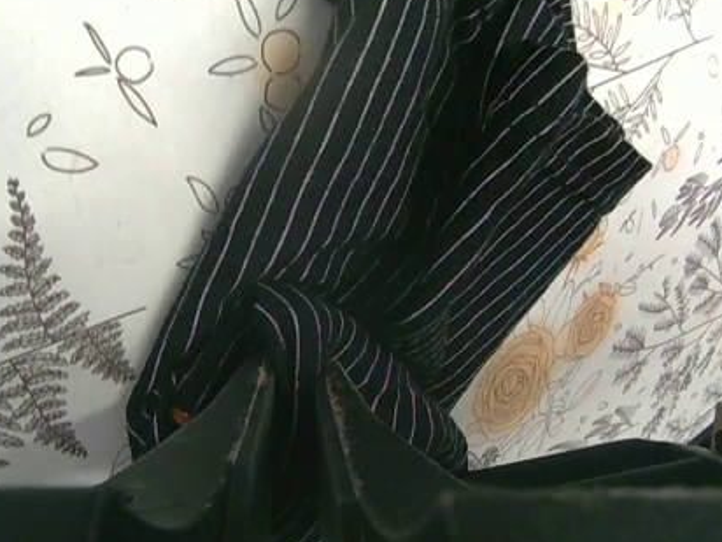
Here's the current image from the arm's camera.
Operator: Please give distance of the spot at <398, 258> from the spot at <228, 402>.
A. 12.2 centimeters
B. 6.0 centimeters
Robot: B
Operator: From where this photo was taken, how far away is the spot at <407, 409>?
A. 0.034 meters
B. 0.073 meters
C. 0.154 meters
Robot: C
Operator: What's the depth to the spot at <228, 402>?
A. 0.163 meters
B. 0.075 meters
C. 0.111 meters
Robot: C
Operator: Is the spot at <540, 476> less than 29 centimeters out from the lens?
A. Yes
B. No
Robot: A
